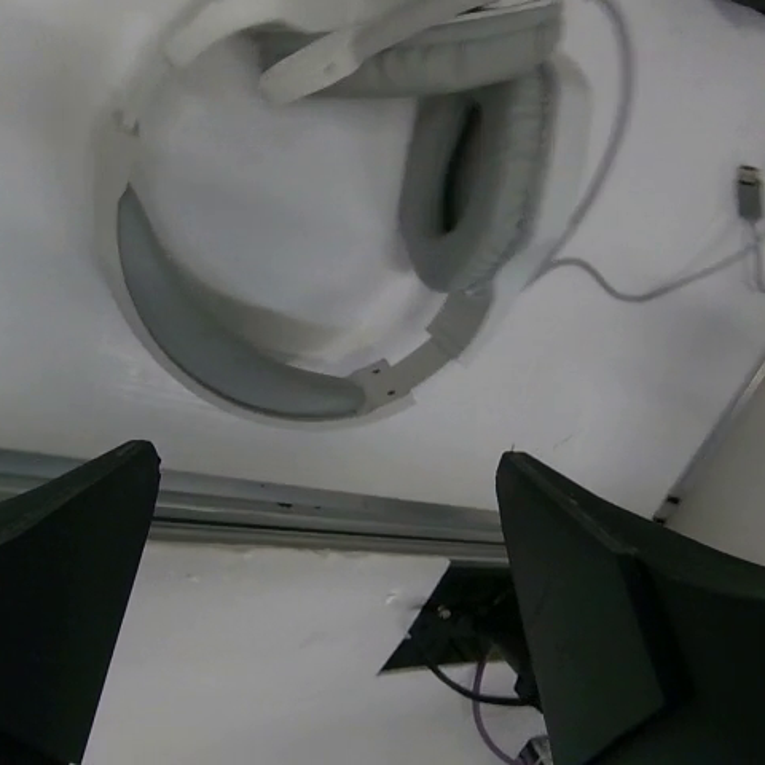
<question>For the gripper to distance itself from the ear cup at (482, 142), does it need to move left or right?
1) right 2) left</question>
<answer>2</answer>
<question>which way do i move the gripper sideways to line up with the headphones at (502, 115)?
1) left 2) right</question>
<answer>2</answer>
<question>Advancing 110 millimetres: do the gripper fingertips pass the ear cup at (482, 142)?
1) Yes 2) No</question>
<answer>2</answer>
